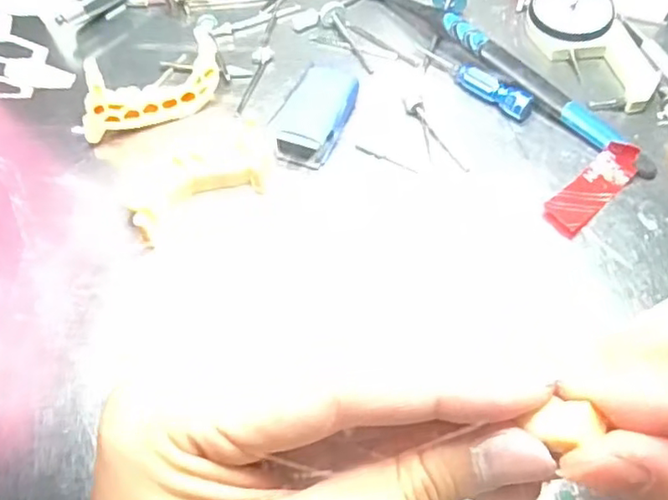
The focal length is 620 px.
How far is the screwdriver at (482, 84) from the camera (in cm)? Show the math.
Edge pixels: (418, 49), (532, 110)
Physical span across the line of sight ≈ 5.7 cm
Span in pixels = sqrt((532 - 418)^2 + (110 - 49)^2) = 129 px
Depth = focal length * physical span / span in pixels = 620 * 5.7 / 129 = 27.4 cm
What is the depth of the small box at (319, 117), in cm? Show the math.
Edge pixels: (340, 69), (286, 161)
Physical span across the line of sight ≈ 4.5 cm
Span in pixels = sqrt((340 - 286)^2 + (161 - 69)^2) = 107 px
Depth = focal length * physical span / span in pixels = 620 * 4.5 / 107 = 26.1 cm
